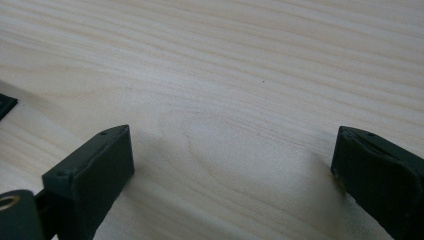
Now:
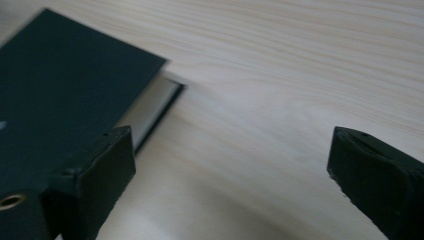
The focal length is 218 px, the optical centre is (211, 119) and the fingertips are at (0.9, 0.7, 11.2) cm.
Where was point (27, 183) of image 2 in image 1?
out of view
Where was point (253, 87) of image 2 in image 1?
[119, 98]
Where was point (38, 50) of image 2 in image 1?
out of view
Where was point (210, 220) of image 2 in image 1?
out of view
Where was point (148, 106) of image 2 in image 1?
out of view
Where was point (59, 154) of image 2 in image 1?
out of view
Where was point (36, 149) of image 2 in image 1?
out of view
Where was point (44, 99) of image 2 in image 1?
out of view
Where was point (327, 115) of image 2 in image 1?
[215, 134]
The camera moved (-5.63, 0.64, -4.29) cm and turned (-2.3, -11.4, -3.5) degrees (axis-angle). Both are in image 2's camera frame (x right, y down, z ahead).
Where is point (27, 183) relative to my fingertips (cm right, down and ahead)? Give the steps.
In image 1: out of view, so can't triangulate
Depth by eye ≈ 10.8 cm
Right of the camera = (x − centre x) × depth / focal length = (27 − 211) × 10.8 / 218 = -9.1 cm
Down from the camera = (y − centre y) × depth / focal length = (183 − 119) × 10.8 / 218 = 3.2 cm
Offset = (right, down, depth) − fingertips = (-9.1, 3.2, 10.8) − (0.9, 0.7, 11.2) = (-10.0, 2.5, -0.4) cm
Between the fingers? no
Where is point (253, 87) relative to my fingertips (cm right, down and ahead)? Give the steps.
In image 1: (119, 98)
Lens distortion: small
With the camera's turn undone = (119, 98) rotated by (2.3, 11.4, 3.5) degrees = (168, 87)
Parallax in x = 168 − 253 = -85 px
Pixels from centre = 168 − 211 = -43 px
Depth = (focal length × move right − pixels from centre × move ahead) / parallax = (218 × (-5.63) − (-43) × (-4.29)) / (-85) = (-1227.34 − 184.47) / (-85) = -1411.81 / (-85) = 16.6 cm
Right of the camera = (x − centre x) × depth / focal length = (253 − 211) × 16.6 / 218 = 3.2 cm
Down from the camera = (y − centre y) × depth / focal length = (87 − 119) × 16.6 / 218 = -2.4 cm
Offset = (right, down, depth) − fingertips = (3.2, -2.4, 16.6) − (0.9, 0.7, 11.2) = (2.3, -3.1, 5.4) cm
Between the fingers? no
